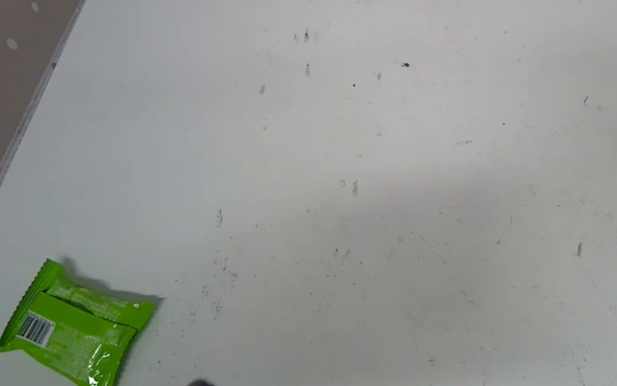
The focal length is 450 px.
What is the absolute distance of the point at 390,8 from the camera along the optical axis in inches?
15.58

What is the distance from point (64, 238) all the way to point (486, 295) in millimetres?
304

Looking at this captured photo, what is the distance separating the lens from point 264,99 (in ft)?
1.294

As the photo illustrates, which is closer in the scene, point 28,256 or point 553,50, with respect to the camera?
point 553,50

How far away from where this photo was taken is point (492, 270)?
10.85 inches

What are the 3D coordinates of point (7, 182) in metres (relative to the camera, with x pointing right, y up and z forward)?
(-0.223, 0.012, 0.439)

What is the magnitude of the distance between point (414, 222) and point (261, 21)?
240mm

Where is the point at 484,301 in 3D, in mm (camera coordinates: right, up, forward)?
(108, -63, 271)

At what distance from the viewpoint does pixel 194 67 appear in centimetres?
43.6

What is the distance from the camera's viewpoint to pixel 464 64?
1.133 ft

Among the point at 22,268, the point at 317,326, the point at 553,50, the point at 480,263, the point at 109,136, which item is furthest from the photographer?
the point at 109,136

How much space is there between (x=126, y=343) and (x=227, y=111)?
169 millimetres

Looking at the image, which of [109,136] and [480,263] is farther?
[109,136]

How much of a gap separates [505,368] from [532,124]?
0.522ft

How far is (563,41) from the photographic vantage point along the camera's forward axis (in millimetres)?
323

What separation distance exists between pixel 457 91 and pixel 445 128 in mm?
34

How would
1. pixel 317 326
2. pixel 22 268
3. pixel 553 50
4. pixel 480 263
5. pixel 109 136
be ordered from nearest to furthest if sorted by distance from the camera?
pixel 480 263 → pixel 317 326 → pixel 553 50 → pixel 22 268 → pixel 109 136

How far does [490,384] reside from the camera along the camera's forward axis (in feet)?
0.828

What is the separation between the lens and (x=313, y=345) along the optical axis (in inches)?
11.76

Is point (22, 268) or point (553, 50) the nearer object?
point (553, 50)

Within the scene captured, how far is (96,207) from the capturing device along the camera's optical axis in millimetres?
399

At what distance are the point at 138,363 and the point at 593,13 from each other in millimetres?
408

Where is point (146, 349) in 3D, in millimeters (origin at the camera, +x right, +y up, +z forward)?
(-93, -89, 336)
